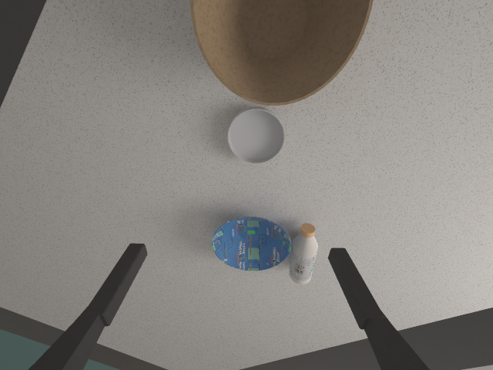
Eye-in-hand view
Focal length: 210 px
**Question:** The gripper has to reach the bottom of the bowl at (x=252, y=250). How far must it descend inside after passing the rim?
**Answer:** 47 millimeters

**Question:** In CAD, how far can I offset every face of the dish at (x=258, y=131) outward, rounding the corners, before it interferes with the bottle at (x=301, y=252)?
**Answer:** 173 millimeters

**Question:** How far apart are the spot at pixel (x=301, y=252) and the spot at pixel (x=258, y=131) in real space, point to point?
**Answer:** 275 millimeters

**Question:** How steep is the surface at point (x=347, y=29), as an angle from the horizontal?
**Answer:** 66 deg

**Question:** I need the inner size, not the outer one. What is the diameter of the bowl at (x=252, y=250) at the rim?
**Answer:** 169 millimeters

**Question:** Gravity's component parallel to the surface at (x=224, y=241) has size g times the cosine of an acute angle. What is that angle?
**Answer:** 47 deg

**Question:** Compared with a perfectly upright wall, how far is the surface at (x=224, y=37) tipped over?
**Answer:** 27 deg

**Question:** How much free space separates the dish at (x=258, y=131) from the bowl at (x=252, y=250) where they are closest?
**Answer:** 105 millimeters

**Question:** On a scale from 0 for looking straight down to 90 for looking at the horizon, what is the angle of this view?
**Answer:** 34 deg

